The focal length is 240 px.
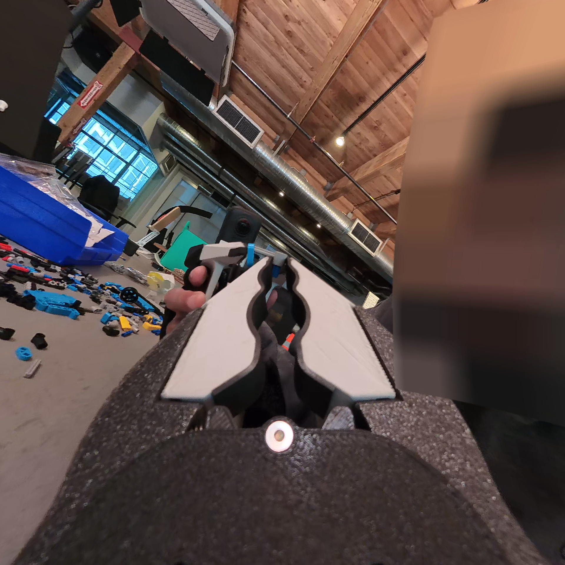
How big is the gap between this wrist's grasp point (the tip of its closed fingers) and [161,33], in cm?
97.9

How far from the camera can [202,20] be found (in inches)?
22.16

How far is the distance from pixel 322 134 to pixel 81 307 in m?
4.045

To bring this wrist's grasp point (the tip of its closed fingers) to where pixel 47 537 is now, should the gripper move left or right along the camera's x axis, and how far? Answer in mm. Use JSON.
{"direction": "left", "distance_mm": 41}

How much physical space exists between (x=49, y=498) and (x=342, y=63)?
3551 mm

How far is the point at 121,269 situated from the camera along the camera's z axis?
650mm

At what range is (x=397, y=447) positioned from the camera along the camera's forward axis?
0.050 meters

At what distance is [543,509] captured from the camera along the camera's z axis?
20.7 cm

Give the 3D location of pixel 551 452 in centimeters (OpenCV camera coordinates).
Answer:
(24.8, 15.7, 21.8)

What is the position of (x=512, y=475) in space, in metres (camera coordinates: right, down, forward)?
(0.225, 0.189, 0.232)

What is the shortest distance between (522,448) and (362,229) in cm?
422.9

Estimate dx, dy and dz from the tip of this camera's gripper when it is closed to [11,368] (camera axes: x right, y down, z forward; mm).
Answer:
(-217, 83, 37)

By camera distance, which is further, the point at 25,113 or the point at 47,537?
the point at 25,113

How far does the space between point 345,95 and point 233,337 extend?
12.086 feet

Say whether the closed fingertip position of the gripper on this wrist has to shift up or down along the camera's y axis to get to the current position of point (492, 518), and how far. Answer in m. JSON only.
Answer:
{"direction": "down", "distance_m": 0.058}

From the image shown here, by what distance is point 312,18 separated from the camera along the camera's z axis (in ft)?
7.740

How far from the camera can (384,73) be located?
2438 mm

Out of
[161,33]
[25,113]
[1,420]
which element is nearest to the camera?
[1,420]

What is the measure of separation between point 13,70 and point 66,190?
0.228 meters

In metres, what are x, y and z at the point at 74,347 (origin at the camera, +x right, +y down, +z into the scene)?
(-0.227, 0.071, 0.259)

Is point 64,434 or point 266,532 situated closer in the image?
point 266,532

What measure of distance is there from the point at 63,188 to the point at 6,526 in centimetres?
64.9

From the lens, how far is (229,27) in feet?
1.936

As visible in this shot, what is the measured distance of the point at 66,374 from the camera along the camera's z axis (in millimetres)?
217

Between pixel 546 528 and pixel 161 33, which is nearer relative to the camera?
pixel 546 528

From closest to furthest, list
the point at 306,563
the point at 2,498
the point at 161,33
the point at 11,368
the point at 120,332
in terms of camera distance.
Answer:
the point at 306,563
the point at 2,498
the point at 11,368
the point at 120,332
the point at 161,33

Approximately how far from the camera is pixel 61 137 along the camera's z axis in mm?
3338
